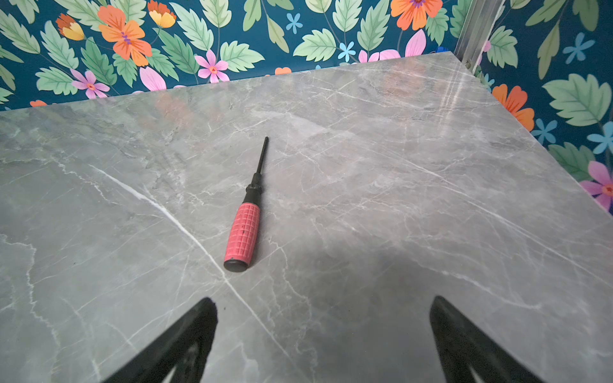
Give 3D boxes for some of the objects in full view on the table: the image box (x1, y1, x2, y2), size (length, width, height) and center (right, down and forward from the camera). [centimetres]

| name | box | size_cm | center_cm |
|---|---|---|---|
| red screwdriver | [223, 137, 269, 272] | [11.3, 2.0, 2.1] | [-4.9, 1.4, 20.7] |

